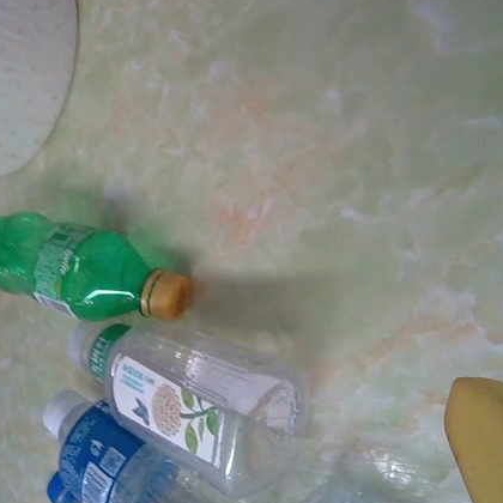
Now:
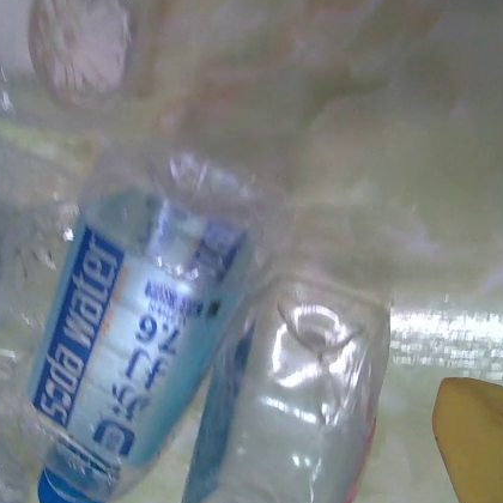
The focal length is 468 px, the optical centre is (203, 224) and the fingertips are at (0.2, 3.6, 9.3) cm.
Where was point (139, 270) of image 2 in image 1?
out of view
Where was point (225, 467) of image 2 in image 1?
out of view
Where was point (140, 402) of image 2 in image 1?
out of view
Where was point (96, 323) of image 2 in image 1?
out of view
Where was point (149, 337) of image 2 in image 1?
out of view
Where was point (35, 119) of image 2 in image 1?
[243, 495]
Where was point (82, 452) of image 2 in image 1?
out of view
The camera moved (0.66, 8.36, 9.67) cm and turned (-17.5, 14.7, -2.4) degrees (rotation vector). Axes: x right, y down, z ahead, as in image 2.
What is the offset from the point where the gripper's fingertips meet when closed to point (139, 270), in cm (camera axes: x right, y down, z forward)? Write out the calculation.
Match in image 1: out of view, so can't triangulate
Estimated depth ≈ 13.0 cm
Right of the camera = (x - centre x) * depth / focal length = (139 - 203) * 13.0 / 468 = -1.8 cm
Down from the camera = (y - centre y) * depth / focal length = (270 - 224) * 13.0 / 468 = 1.3 cm
From the fingertips = (right, down, depth) - fingertips = (-1.8, 1.3, 13.0) - (0.2, 3.6, 9.3) = (-2.0, -2.3, 3.7) cm
Between the fingers? no
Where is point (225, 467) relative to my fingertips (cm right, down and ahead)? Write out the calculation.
Match in image 1: out of view, so can't triangulate
Estimated depth ≈ 19.0 cm
Right of the camera = (x - centre x) * depth / focal length = (225 - 203) * 19.0 / 468 = 0.9 cm
Down from the camera = (y - centre y) * depth / focal length = (467 - 224) * 19.0 / 468 = 9.9 cm
From the fingertips = (right, down, depth) - fingertips = (0.9, 9.9, 19.0) - (0.2, 3.6, 9.3) = (0.7, 6.3, 9.7) cm
Between the fingers? no
